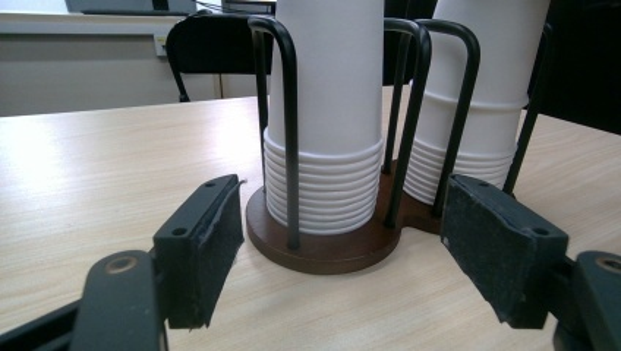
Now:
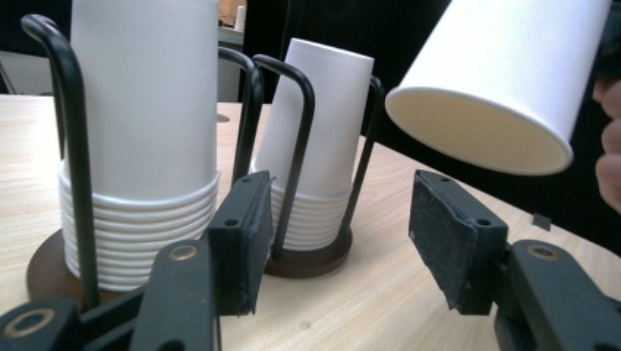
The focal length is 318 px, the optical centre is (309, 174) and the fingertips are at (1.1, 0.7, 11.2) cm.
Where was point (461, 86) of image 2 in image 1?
out of view
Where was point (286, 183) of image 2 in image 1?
[447, 142]
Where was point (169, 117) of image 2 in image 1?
[349, 82]
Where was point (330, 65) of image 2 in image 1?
[496, 11]
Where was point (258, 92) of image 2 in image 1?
[427, 48]
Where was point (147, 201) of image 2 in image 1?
[332, 155]
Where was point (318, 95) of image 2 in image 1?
[482, 46]
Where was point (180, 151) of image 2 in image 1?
[358, 111]
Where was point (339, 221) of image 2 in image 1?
[502, 181]
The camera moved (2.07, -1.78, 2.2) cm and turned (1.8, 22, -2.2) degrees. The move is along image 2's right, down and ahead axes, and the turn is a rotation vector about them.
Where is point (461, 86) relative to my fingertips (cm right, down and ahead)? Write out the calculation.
Same point in image 1: out of view, so can't triangulate
Estimated depth ~ 11.4 cm
Right of the camera = (x - centre x) * depth / focal length = (461 - 309) * 11.4 / 318 = 5.4 cm
Down from the camera = (y - centre y) * depth / focal length = (86 - 174) * 11.4 / 318 = -3.2 cm
From the fingertips = (right, down, depth) - fingertips = (5.4, -3.2, 11.4) - (1.1, 0.7, 11.2) = (4.3, -3.9, 0.2) cm
Between the fingers? no
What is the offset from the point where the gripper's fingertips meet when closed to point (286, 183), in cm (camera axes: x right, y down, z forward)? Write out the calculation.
Same point in image 1: (447, 142)
Lens distortion: small
Without the rotation = (447, 142) rotated by (-1.8, -22, 2.2) degrees = (318, 157)
Parallax in x = 318 - 286 = 32 px
Pixels from centre = 318 - 309 = 9 px
Depth = (focal length * move right - pixels from centre * move ahead) / parallax = (318 * 2.07 - 9 * 2.2) / 32 = (658.26 - 19.8) / 32 = 638.46 / 32 = 20.0 cm
Right of the camera = (x - centre x) * depth / focal length = (286 - 309) * 20.0 / 318 = -1.4 cm
Down from the camera = (y - centre y) * depth / focal length = (183 - 174) * 20.0 / 318 = 0.6 cm
From the fingertips = (right, down, depth) - fingertips = (-1.4, 0.6, 20.0) - (1.1, 0.7, 11.2) = (-2.5, -0.1, 8.8) cm
Between the fingers? no
